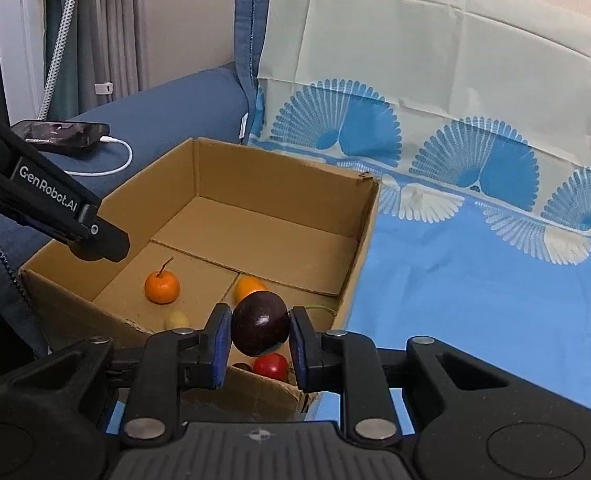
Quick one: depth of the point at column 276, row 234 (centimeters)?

55.5 centimeters.

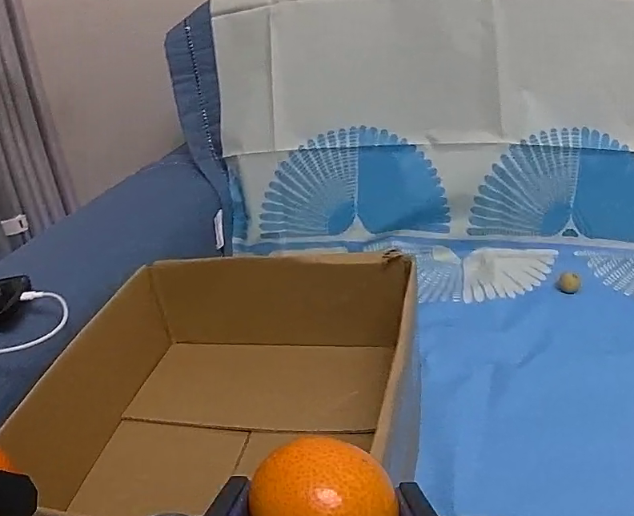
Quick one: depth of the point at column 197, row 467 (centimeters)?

47.9 centimeters.

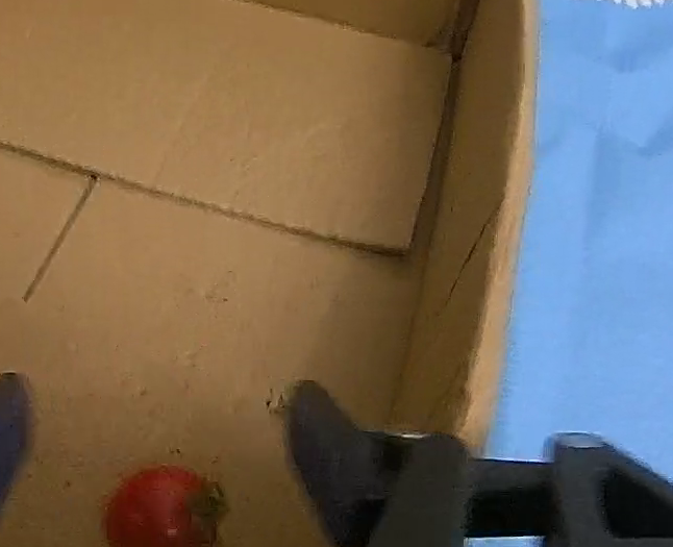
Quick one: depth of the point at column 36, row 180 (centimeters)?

29.2 centimeters.

